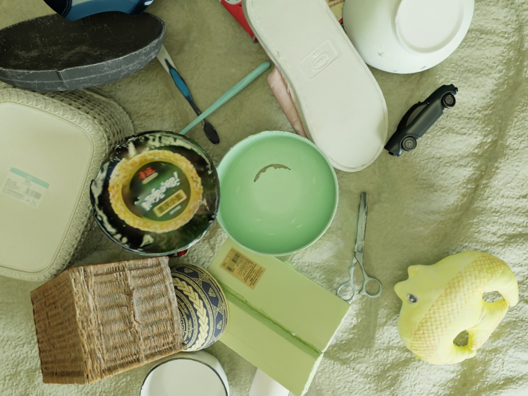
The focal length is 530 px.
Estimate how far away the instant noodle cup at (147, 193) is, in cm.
61.8
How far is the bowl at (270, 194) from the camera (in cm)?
65.9
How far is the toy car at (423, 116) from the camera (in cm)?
65.8
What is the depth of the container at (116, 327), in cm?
61.4
